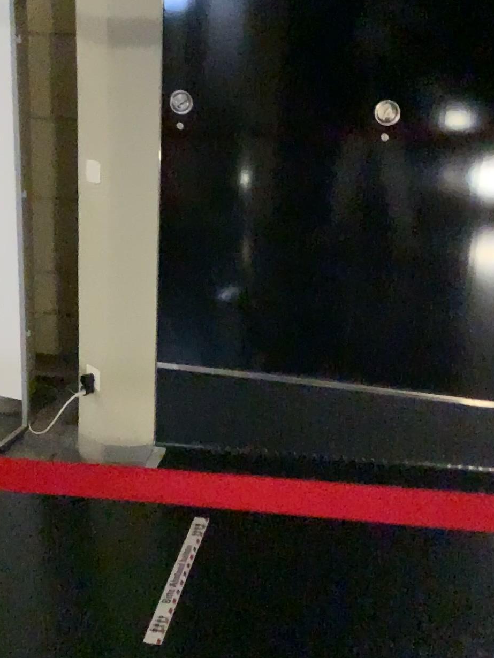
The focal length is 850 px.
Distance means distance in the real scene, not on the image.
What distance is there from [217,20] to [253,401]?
4.42ft

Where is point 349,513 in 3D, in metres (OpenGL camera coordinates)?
(0.13, -0.24, -1.13)

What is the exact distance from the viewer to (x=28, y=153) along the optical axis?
138 inches

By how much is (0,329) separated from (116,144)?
111cm

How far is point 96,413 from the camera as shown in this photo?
3413 mm

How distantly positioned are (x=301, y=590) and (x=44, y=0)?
240cm

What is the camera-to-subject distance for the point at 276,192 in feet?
9.49

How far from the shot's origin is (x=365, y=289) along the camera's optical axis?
2.94 m

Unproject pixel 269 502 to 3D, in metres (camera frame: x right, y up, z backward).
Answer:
(0.03, -0.23, -1.15)

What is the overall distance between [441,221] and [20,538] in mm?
1688

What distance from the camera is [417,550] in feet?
8.79

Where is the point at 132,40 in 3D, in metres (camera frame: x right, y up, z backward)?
(-0.39, 0.99, -2.82)

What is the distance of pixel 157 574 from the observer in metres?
2.56

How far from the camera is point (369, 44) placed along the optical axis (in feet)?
8.79

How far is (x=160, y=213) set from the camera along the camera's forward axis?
3.00m

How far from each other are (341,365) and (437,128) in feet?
2.87

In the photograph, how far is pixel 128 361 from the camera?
10.6ft
